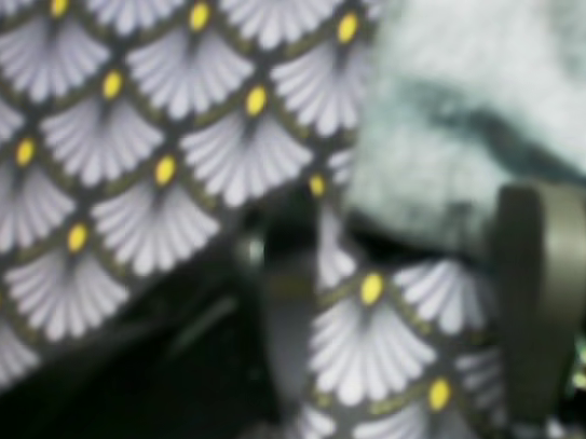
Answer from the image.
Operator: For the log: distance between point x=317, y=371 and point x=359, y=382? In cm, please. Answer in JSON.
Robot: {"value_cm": 1.0}
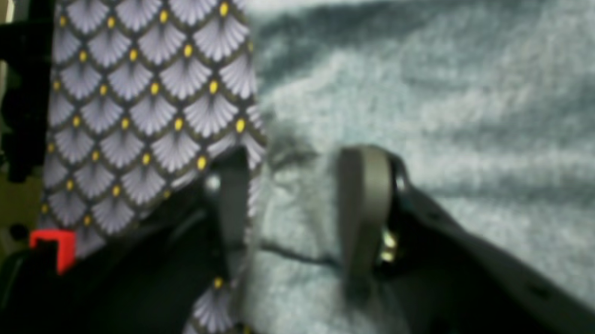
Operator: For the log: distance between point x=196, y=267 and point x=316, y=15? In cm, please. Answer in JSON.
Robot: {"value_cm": 8.7}
